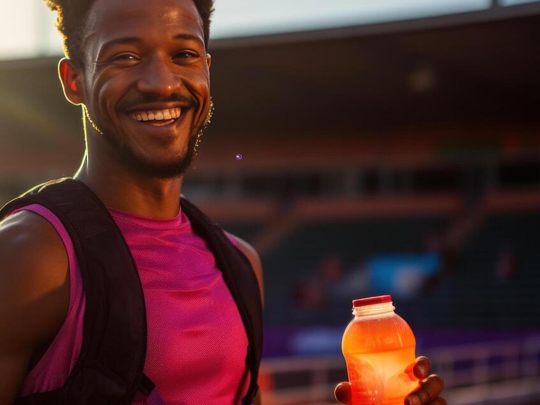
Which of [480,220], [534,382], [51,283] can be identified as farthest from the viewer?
[480,220]

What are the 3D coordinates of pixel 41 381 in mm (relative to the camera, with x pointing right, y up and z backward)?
(-490, -383, -2083)

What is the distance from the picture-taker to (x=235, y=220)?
3923 cm

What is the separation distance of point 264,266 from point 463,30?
498 inches

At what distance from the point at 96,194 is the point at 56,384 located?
0.51 m

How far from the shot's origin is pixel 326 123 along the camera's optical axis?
119 ft

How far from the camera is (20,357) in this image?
201 cm

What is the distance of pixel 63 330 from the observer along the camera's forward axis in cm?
206

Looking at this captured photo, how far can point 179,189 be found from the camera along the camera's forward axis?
8.31ft

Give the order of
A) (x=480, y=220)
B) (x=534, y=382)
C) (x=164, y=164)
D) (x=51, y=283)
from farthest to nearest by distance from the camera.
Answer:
1. (x=480, y=220)
2. (x=534, y=382)
3. (x=164, y=164)
4. (x=51, y=283)

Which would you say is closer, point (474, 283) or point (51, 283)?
point (51, 283)

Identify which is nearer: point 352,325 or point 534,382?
point 352,325

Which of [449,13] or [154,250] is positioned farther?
[449,13]

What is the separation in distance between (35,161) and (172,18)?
39.2 meters

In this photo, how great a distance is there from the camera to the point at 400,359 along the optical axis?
2451 millimetres

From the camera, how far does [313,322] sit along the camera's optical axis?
2668 cm

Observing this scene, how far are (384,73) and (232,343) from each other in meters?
27.1

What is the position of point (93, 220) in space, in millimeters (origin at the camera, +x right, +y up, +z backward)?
(-394, -41, -2181)

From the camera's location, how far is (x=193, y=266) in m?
2.42

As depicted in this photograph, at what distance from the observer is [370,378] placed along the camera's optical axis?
2.46 metres

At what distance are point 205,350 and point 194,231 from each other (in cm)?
46

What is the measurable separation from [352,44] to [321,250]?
34.2ft

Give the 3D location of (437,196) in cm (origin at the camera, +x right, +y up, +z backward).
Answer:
(612, 21, -3673)
